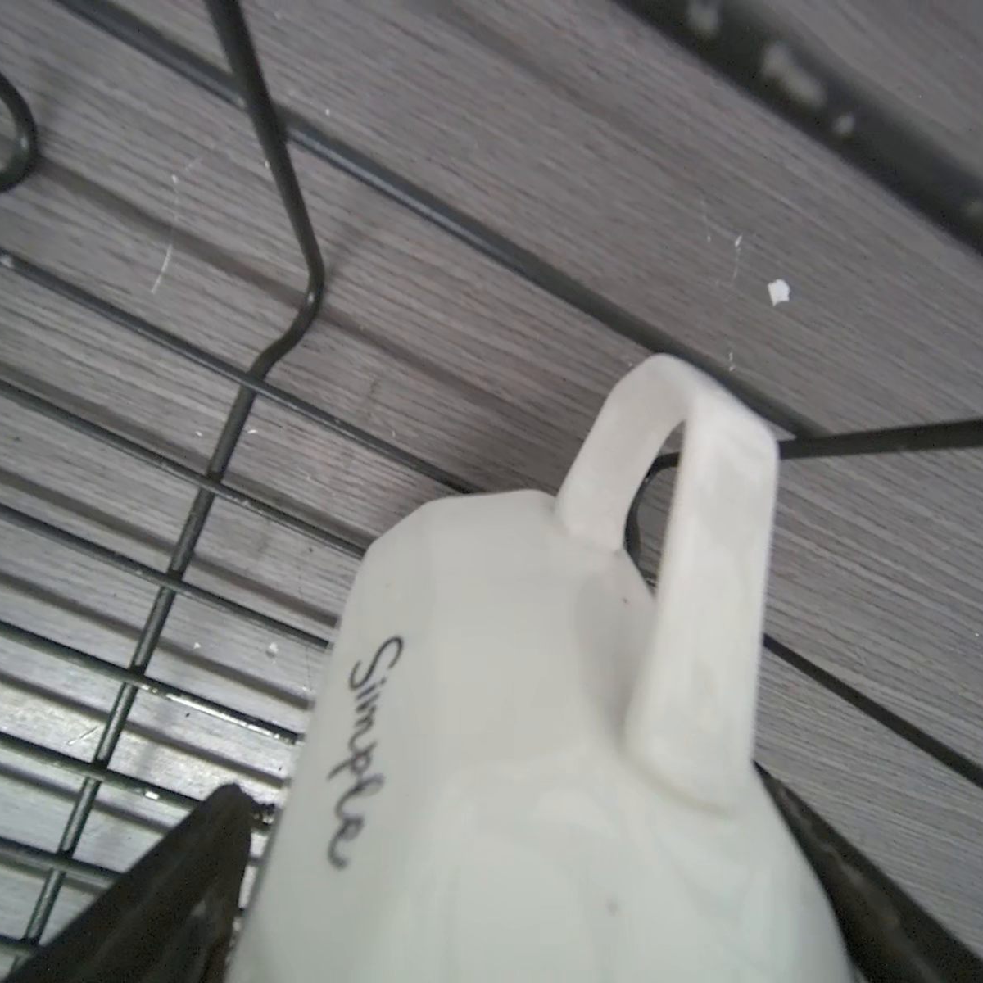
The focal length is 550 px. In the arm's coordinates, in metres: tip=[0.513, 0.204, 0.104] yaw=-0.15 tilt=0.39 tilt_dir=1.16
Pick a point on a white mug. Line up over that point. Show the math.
White mug: at (520, 681)
Spot straight below the gripper: (473, 639)
Gap right in the picture ≈ 0.000 m
Gap up in the picture ≈ 0.030 m, ignoring height (the point only appears below the landing spot because of the viewpoint)
Picture right, in the arm's axes = (cos(yaw), sin(yaw)) = (cos(-0.15), sin(-0.15)) = (0.989, -0.149)
Picture up, in the arm's axes = (-sin(yaw), cos(yaw)) = (0.149, 0.989)
Move = gap right × picture right + gap up × picture up = 0.000 × (0.989, -0.149) + 0.030 × (0.149, 0.989) = (0.004, 0.030) m
Goal = tip + move = (0.513, 0.204) + (0.004, 0.030) = (0.517, 0.234) m
Distance to move = √(0.004² + 0.030²) = 0.030 m
Already lined up (within 0.02 m)? 0.030 ≥ 0.02, so no
